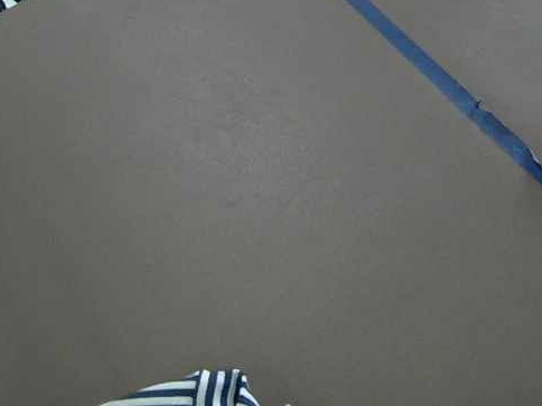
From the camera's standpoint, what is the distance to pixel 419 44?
281 millimetres

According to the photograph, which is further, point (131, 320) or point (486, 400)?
point (131, 320)

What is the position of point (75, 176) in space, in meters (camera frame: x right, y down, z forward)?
(-0.101, -0.014, 0.264)

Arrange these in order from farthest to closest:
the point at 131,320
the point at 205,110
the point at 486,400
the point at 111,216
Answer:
the point at 205,110 → the point at 111,216 → the point at 131,320 → the point at 486,400

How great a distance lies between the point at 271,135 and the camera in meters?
0.265

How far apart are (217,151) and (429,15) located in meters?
0.142

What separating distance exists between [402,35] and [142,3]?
6.13 inches

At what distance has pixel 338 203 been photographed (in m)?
0.247

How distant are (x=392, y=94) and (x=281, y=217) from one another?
8.9 centimetres

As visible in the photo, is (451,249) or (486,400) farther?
(451,249)

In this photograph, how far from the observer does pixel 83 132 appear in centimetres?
27.5

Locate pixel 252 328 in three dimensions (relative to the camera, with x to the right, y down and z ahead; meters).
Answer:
(-0.008, 0.054, 0.226)

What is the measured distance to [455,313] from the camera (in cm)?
22.2

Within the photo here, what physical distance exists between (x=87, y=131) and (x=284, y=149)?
0.352 ft

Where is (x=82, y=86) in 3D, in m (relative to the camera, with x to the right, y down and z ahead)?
(-0.107, -0.066, 0.288)

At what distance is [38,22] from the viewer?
12.21 inches

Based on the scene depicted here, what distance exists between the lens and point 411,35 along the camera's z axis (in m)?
0.284

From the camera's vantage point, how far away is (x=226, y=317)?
0.748 ft

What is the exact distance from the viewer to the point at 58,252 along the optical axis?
246 millimetres

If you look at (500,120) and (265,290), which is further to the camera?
(500,120)

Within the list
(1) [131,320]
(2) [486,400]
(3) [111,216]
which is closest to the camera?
(2) [486,400]

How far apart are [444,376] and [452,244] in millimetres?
57

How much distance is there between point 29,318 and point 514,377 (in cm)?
20.7
